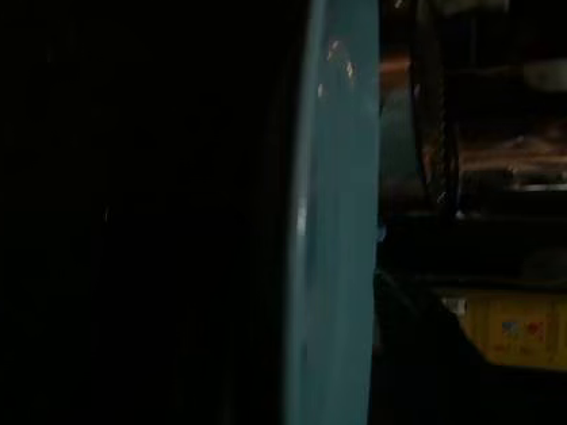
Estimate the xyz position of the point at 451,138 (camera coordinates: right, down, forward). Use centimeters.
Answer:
(13.4, -5.9, 44.2)

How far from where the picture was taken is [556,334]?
48.1 centimetres

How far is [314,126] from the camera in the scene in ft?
0.259

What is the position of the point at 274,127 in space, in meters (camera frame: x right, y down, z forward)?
(-0.001, -0.011, 0.072)

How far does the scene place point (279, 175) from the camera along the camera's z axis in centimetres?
7.1

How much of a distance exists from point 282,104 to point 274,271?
22 mm

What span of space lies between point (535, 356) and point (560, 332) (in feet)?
0.099

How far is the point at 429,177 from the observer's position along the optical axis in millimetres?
380

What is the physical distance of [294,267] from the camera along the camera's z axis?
7.0 cm

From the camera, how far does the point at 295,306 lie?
2.77 inches

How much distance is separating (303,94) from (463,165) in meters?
0.390

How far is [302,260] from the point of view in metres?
0.071

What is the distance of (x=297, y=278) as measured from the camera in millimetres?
70

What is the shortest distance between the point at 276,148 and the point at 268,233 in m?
0.011

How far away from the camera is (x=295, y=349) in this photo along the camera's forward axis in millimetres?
70

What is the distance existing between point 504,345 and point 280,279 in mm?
472

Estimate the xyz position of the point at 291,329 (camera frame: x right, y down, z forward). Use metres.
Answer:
(0.001, 0.015, 0.070)
